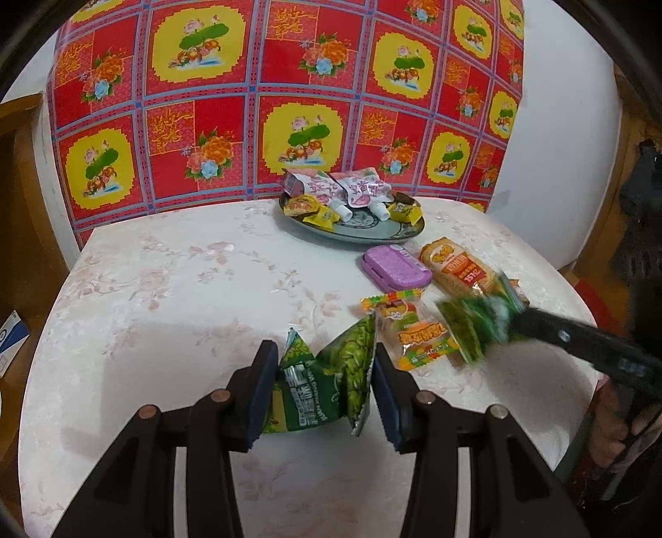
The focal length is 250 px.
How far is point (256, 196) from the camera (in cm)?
34.2
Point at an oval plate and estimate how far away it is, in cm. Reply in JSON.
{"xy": [364, 228], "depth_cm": 27.6}
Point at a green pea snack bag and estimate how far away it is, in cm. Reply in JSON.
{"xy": [320, 389], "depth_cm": 9.6}
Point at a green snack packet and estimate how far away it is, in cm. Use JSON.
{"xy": [479, 322], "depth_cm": 14.4}
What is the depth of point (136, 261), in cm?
19.9
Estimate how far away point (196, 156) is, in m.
0.27
